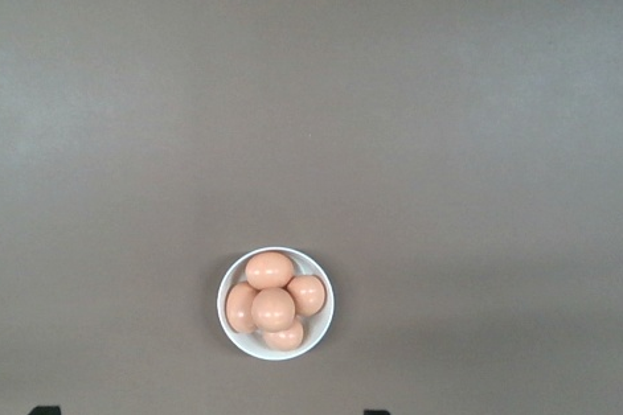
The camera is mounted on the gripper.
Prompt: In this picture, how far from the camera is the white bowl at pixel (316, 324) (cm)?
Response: 53.2

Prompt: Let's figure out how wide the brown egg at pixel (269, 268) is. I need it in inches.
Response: 1.9

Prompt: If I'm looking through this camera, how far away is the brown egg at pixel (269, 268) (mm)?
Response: 518

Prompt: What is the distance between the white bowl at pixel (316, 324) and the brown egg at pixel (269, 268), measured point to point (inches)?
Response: 3.1

